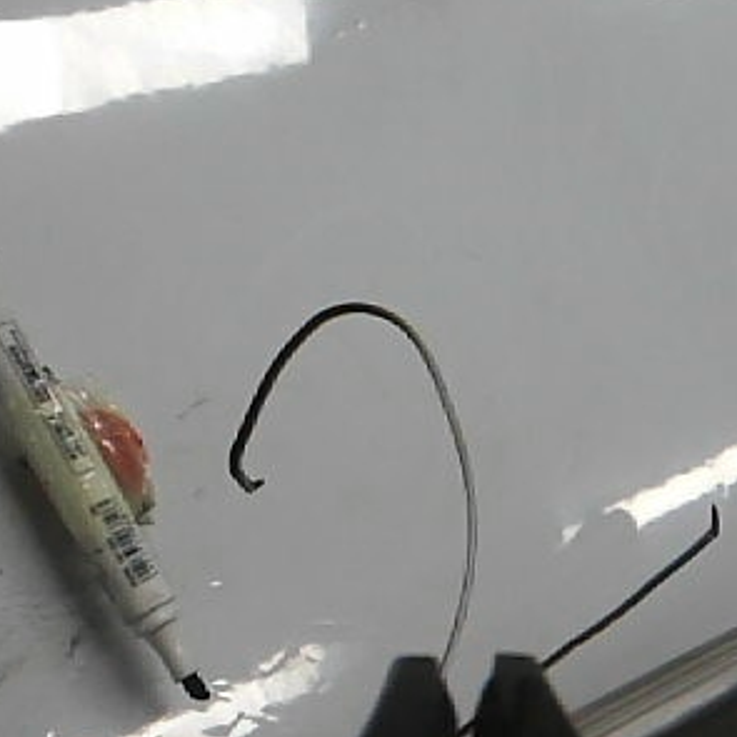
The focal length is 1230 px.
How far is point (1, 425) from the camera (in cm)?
32.8
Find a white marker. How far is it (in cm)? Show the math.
Location: (43, 413)
Opposite edges: (42, 483), (101, 452)
Size in the image = √((101 - 42)² + (483 - 452)²) = 67 px
Real size ≈ 1.6 cm
Depth = focal length · real size / size in the image = 1230 · 1.6 / 67 = 29.4 cm
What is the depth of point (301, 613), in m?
0.35
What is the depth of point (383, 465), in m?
0.38
